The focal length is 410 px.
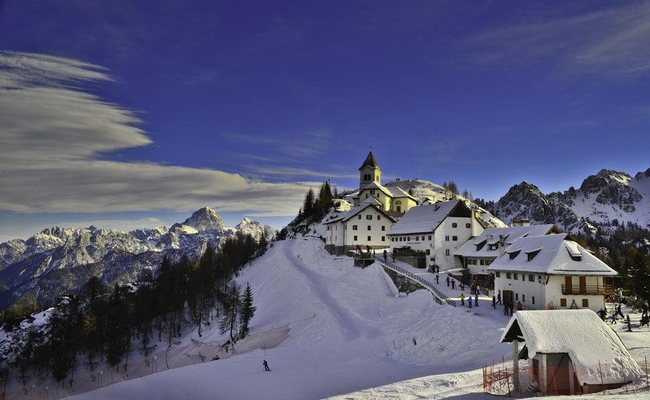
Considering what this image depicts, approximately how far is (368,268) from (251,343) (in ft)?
67.2

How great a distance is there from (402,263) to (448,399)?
42751mm

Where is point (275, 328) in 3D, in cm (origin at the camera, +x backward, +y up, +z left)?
(-5559, -1733, 662)

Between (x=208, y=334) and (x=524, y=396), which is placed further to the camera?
(x=208, y=334)

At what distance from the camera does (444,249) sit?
6544 centimetres

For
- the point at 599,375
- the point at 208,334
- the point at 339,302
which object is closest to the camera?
the point at 599,375

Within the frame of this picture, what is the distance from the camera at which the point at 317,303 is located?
190ft

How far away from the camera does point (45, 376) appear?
249 feet

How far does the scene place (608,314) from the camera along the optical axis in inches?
1570

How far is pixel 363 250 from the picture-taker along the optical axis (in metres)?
77.1

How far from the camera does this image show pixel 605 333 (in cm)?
2048

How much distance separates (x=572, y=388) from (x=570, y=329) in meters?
2.73

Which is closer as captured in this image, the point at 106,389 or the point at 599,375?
the point at 599,375

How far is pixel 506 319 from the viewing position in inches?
1451

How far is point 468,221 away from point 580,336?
49240mm

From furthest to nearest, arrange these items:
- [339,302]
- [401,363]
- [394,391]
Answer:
[339,302] > [401,363] > [394,391]

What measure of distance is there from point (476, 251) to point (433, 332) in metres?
26.8

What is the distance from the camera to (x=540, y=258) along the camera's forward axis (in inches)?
1608

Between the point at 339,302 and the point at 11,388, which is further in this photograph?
the point at 11,388

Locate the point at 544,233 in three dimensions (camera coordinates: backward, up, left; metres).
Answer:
(-55.25, -4.49, -29.43)

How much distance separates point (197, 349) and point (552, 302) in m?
49.1

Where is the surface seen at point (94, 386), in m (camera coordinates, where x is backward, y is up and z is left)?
(-68.25, -30.86, 38.18)

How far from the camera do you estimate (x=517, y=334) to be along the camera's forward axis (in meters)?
22.5
